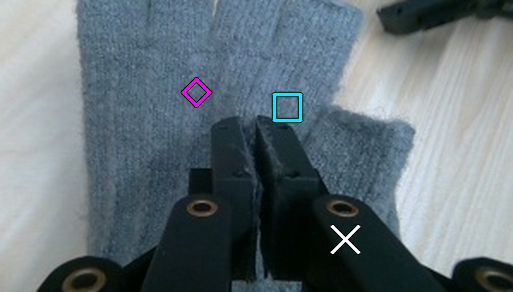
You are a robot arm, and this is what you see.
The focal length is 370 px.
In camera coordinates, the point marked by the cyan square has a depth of 136 mm.
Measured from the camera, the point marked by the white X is 66 mm away.
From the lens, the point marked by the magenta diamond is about 133 mm away.
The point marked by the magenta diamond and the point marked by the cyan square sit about 33 mm from each other.
